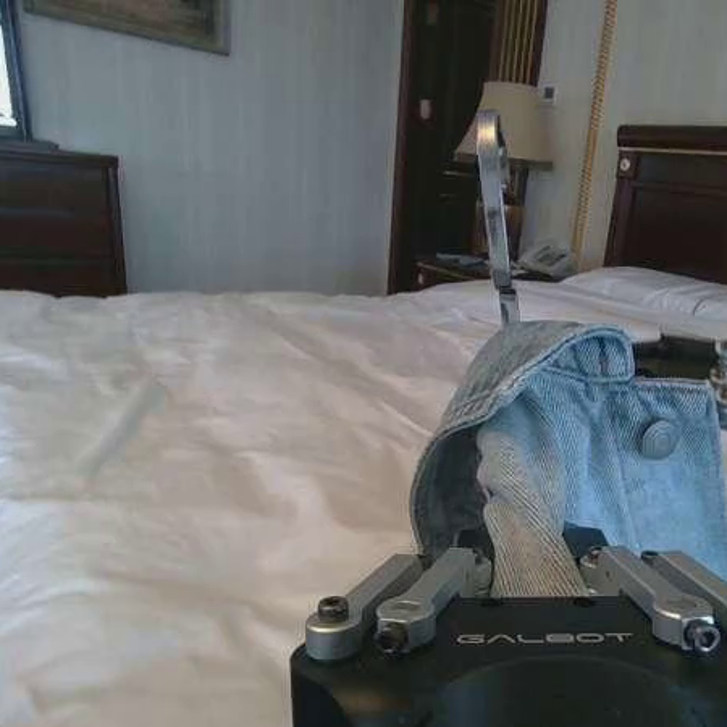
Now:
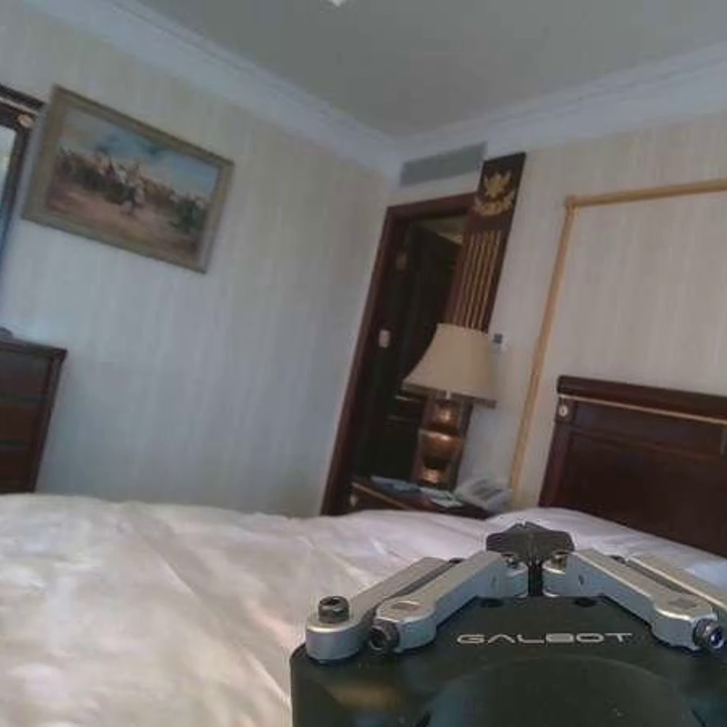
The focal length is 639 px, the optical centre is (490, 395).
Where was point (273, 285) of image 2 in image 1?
[301, 60]
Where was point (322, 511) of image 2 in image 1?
[390, 291]
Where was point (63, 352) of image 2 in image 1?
[115, 160]
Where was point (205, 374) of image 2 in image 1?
[252, 168]
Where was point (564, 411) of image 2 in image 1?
[626, 165]
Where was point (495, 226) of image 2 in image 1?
out of view
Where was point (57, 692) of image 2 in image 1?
[235, 434]
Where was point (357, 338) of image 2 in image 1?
[397, 111]
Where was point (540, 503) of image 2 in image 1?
[605, 263]
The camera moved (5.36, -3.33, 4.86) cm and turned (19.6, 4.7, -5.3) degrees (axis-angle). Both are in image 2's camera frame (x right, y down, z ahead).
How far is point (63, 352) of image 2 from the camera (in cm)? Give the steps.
In image 1: (115, 160)
Lens distortion: small
Without the rotation = (115, 160) rotated by (-19.6, -4.7, 5.3) degrees = (85, 348)
Shift in x = 85 - 63 = 22 px
Pixels from centre = 85 - 490 = -405 px
Depth = (focal length * move right - pixels from centre * move ahead) / shift = (639 * 5.36 - (-405) * 4.86) / 22 = (3425.04 - (-1968.3)) / 22 = 5393.34 / 22 = 245.2 cm
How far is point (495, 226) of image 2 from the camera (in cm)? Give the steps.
In image 1: out of view, so can't triangulate
Depth ~ 312.7 cm
